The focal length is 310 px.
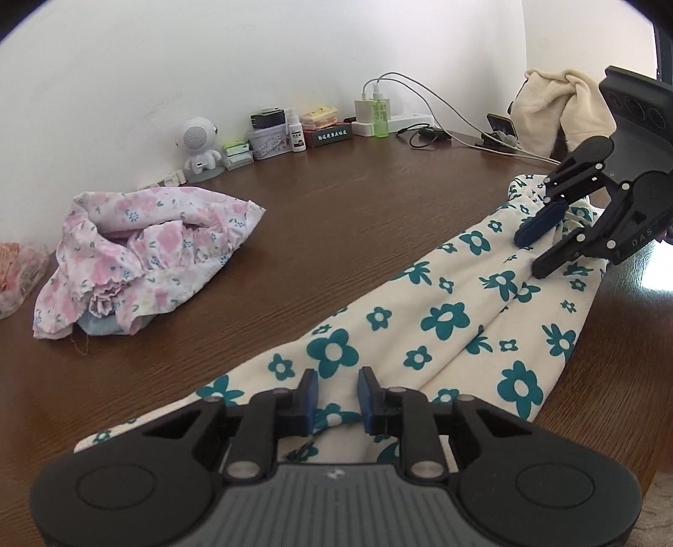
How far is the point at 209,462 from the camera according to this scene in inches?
2.78

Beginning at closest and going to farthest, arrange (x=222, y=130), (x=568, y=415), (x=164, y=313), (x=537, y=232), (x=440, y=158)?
(x=568, y=415) → (x=537, y=232) → (x=164, y=313) → (x=440, y=158) → (x=222, y=130)

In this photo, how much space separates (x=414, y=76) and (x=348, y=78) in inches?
8.85

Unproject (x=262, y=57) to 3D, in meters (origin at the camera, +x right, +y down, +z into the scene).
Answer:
(-0.162, -0.543, 0.515)

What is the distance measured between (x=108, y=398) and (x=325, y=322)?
17.6cm

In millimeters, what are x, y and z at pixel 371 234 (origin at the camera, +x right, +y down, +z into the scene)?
(34, -68, 299)

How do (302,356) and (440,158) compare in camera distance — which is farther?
(440,158)

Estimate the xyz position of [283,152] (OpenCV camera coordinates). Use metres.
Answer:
(-0.112, -0.320, 0.599)

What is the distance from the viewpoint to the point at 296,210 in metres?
0.365

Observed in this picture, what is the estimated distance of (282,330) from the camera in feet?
0.712

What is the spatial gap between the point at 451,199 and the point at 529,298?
19.8 cm

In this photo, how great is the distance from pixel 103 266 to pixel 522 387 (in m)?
0.313

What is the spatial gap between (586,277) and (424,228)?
166 millimetres

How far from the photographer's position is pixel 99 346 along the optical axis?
0.225m

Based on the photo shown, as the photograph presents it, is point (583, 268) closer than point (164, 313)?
Yes

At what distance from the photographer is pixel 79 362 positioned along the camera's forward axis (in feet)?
0.699

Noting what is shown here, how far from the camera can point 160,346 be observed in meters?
0.218

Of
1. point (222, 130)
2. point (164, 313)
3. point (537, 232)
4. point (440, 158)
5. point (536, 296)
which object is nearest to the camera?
point (536, 296)

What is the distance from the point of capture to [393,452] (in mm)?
134

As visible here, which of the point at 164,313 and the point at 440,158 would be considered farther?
the point at 440,158

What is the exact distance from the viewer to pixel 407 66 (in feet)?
2.215

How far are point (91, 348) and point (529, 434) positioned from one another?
0.324m

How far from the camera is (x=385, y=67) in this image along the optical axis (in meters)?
0.653
